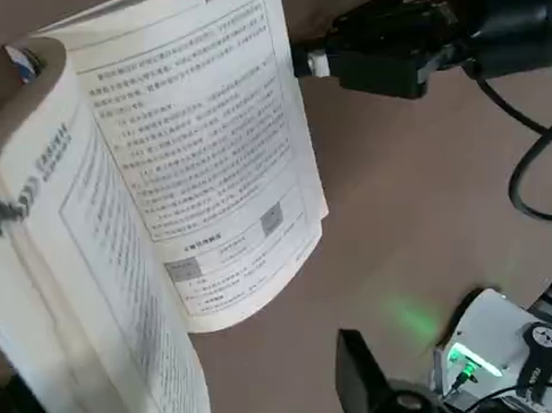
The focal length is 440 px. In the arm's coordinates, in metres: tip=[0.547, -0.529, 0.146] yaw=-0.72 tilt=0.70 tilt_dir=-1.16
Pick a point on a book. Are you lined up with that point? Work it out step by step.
Book: pixel (109, 254)
Going straight down, the gripper lands at: (135, 259)
Offset right in the picture ≈ -0.019 m
Offset up in the picture ≈ 0.020 m
Picture right, in the arm's axes = (cos(yaw), sin(yaw)) = (cos(-0.72), sin(-0.72)) = (0.752, -0.659)
Picture up, in the arm's axes = (-sin(yaw), cos(yaw)) = (0.659, 0.752)
Move = offset right × picture right + offset up × picture up = -0.019 × (0.752, -0.659) + 0.020 × (0.659, 0.752) = (-0.001, 0.028) m
Goal = tip + move = (0.547, -0.529) + (-0.001, 0.028) = (0.546, -0.501) m
Distance to move = √((-0.001)² + 0.028²) = 0.028 m
Lined up (within 0.02 m)? 0.028 ≥ 0.02, so no
